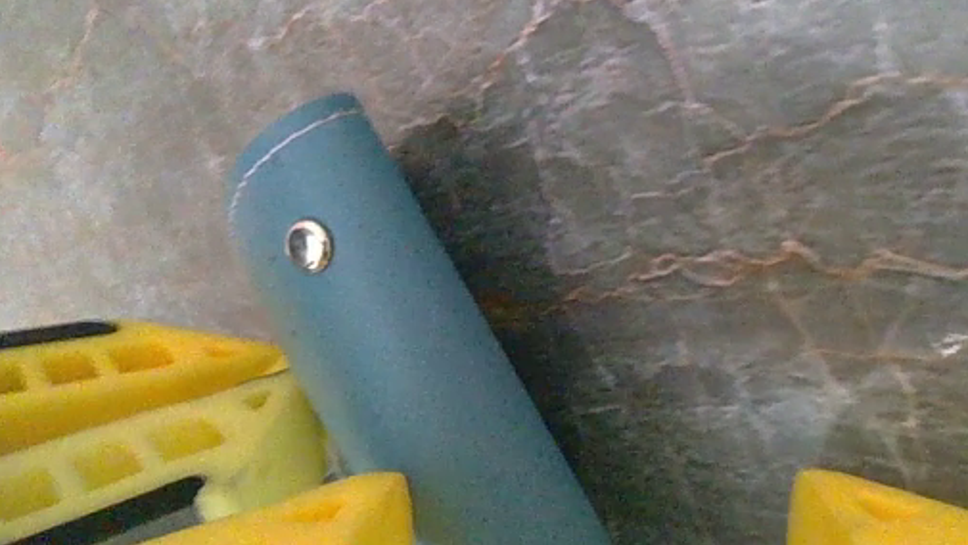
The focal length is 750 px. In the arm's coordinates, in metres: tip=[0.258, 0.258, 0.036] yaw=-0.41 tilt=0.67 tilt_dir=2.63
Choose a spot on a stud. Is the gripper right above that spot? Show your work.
Stud: pixel (307, 244)
Where the gripper would land: (599, 506)
Offset right in the image ≈ -0.035 m
Offset up in the image ≈ 0.031 m
Image right, in the arm's axes = (cos(yaw), sin(yaw)) = (cos(-0.41), sin(-0.41)) = (0.917, -0.399)
Image up, in the arm's axes = (-sin(yaw), cos(yaw)) = (0.399, 0.917)
Move = offset right · image right + offset up · image up = -0.035 · (0.917, -0.399) + 0.031 · (0.399, 0.917) = (-0.020, 0.042) m
New position = tip + move = (0.258, 0.258) + (-0.020, 0.042) = (0.238, 0.300) m
Length of the move = √((-0.020)² + 0.042²) = 0.047 m
Lined up (within 0.02 m)? 0.047 ≥ 0.02, so no
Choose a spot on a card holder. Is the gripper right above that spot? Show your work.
Card holder: pixel (416, 384)
Where the gripper would land: (599, 506)
Offset right in the image ≈ -0.020 m
Offset up in the image ≈ 0.015 m
Image right, in the arm's axes = (cos(yaw), sin(yaw)) = (cos(-0.41), sin(-0.41)) = (0.917, -0.399)
Image up, in the arm's axes = (-sin(yaw), cos(yaw)) = (0.399, 0.917)
Move = offset right · image right + offset up · image up = -0.020 · (0.917, -0.399) + 0.015 · (0.399, 0.917) = (-0.012, 0.022) m
New position = tip + move = (0.258, 0.258) + (-0.012, 0.022) = (0.246, 0.280) m
Length of the move = √((-0.012)² + 0.022²) = 0.025 m
Lined up (within 0.02 m)? 0.025 ≥ 0.02, so no
